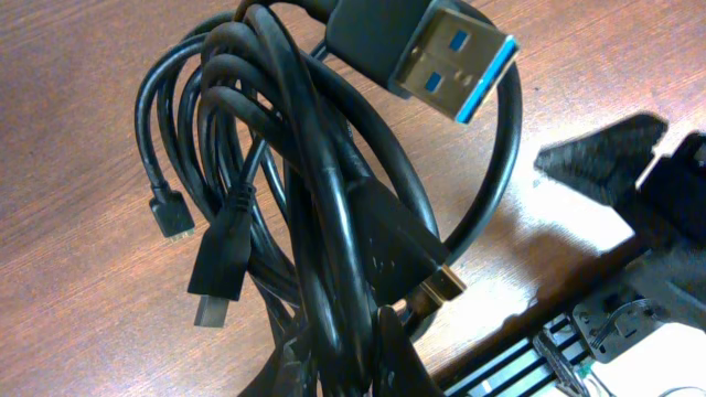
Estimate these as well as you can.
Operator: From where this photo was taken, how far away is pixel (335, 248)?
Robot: Roughly 7.4 cm.
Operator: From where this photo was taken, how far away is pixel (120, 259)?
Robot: Roughly 33.8 cm.
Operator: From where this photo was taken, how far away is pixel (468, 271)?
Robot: Roughly 37.7 cm.
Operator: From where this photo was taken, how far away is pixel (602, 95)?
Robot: Roughly 40.4 cm.
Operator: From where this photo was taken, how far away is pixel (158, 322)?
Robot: Roughly 33.9 cm.
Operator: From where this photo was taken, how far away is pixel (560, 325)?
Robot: Roughly 36.5 cm.
